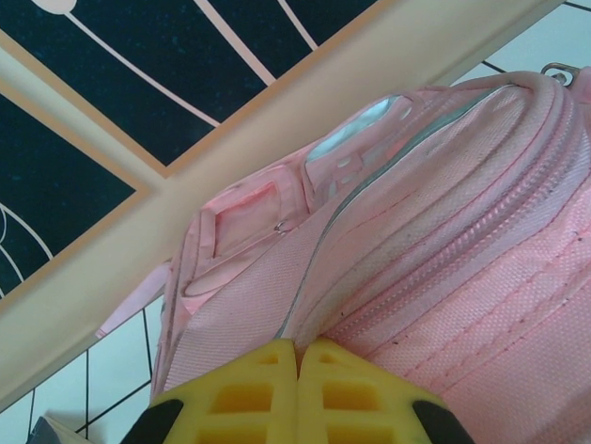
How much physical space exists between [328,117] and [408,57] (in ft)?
0.36

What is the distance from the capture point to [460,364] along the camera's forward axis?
0.10 m

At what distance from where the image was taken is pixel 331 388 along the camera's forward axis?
0.07 metres

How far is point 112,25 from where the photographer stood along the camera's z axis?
29.9 centimetres

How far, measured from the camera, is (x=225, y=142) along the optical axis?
405 mm

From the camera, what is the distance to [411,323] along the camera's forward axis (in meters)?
0.10

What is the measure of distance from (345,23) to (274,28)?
0.242ft

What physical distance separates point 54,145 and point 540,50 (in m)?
0.49

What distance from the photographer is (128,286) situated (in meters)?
0.48

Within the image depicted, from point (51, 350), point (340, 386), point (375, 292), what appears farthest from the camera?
point (51, 350)

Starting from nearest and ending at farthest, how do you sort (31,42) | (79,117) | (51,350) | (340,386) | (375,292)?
(340,386) → (375,292) → (31,42) → (79,117) → (51,350)

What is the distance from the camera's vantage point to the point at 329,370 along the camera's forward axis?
0.07 meters

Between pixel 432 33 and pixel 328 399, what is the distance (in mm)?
438

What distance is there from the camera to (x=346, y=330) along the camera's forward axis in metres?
0.10

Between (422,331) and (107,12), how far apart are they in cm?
33.0

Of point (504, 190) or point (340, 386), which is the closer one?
point (340, 386)

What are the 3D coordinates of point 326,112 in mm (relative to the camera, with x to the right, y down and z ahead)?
(35, -124, 424)

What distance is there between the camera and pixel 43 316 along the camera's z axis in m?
0.47

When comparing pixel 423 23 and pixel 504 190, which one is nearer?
pixel 504 190

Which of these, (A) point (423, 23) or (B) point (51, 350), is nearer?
(A) point (423, 23)

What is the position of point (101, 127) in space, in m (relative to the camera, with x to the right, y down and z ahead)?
(-0.184, -0.089, 0.347)

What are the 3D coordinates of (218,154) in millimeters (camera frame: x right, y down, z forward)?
(-85, -74, 411)

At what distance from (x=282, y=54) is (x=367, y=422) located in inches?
14.39
